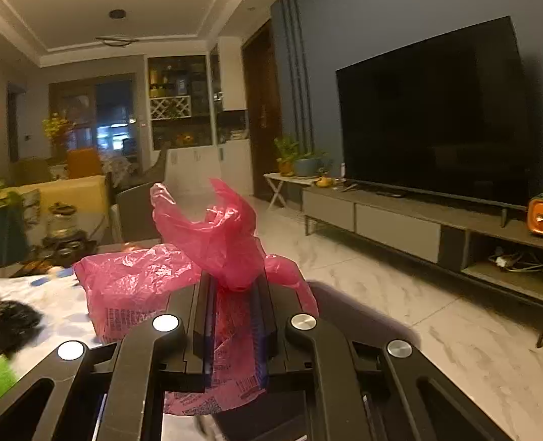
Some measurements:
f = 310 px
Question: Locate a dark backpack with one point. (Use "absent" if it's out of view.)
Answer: absent

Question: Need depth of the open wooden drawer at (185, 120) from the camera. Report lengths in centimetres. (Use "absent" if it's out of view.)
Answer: absent

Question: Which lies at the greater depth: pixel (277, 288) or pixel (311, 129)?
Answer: Pixel (311, 129)

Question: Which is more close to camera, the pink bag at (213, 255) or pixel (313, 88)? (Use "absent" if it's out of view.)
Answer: The pink bag at (213, 255)

